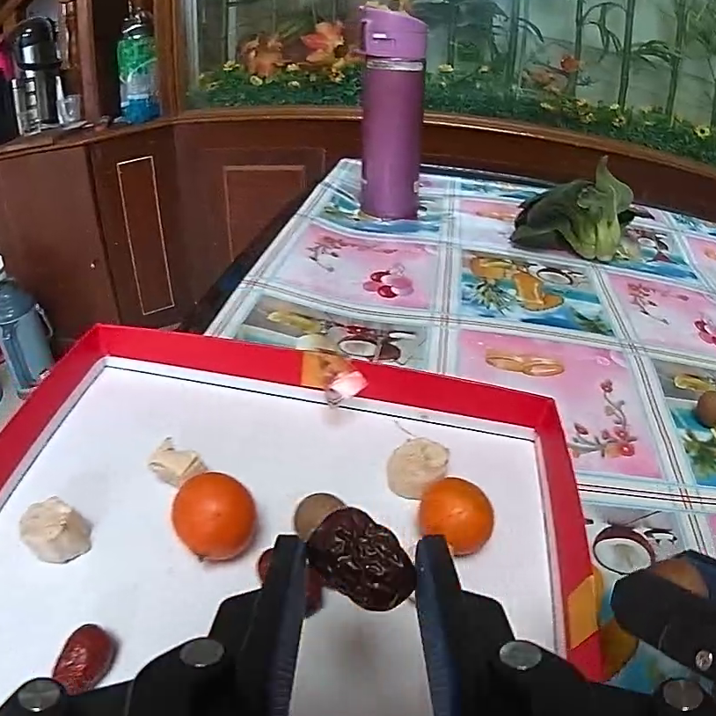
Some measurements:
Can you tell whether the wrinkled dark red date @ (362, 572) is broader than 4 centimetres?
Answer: No
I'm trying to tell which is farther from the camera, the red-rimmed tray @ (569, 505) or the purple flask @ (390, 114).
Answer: The purple flask
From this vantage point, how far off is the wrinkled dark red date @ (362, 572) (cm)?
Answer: 12 centimetres
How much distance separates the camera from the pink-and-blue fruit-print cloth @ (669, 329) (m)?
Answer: 0.40 metres
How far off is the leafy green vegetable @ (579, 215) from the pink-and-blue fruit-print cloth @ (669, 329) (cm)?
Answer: 15 centimetres
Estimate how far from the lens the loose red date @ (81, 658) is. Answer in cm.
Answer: 16 centimetres
